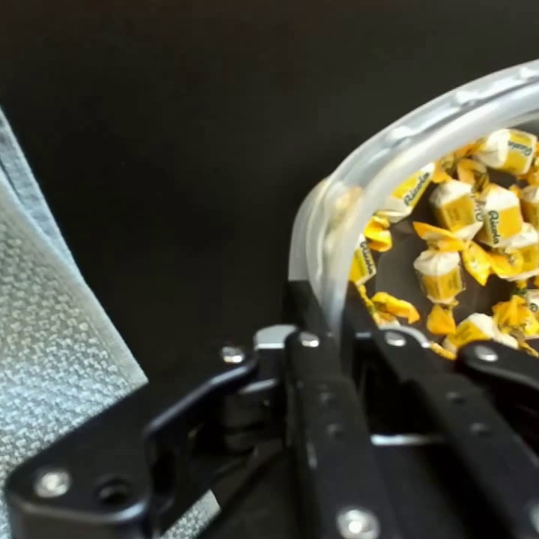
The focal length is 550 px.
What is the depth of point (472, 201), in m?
0.197
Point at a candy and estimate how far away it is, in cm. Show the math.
Pixel: (500, 216)
Edges: (499, 243), (504, 189)
Apparent size = sqrt((504 - 499)^2 + (243 - 189)^2) = 54 px
True size ≈ 2.0 cm
Distance = focal length * true size / apparent size = 550 * 2.0 / 54 = 20.4 cm
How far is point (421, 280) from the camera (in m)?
0.214
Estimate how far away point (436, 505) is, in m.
0.082
